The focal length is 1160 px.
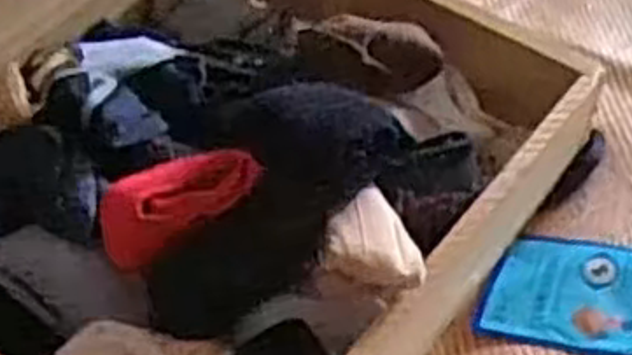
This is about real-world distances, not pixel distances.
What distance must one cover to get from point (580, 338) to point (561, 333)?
0.011 meters

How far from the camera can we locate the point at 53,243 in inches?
23.87

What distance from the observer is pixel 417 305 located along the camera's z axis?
1.906 ft

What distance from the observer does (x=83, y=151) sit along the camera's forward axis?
60.7 centimetres

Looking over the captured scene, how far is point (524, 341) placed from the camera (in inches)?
24.83

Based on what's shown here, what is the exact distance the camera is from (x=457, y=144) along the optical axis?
2.091ft

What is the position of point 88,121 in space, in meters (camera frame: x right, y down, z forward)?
(-0.114, -0.028, 0.606)

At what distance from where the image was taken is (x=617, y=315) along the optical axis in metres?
0.633

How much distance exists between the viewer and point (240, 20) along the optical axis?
2.529 ft

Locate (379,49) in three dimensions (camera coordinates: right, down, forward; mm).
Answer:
(38, -77, 700)

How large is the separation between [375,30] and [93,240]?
0.710 ft

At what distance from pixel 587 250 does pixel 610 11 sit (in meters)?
0.278

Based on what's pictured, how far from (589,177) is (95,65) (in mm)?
310

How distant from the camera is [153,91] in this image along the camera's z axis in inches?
25.60

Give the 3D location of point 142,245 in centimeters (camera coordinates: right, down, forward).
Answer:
(-8.4, 3.4, 57.9)

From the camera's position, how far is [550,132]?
2.156 ft
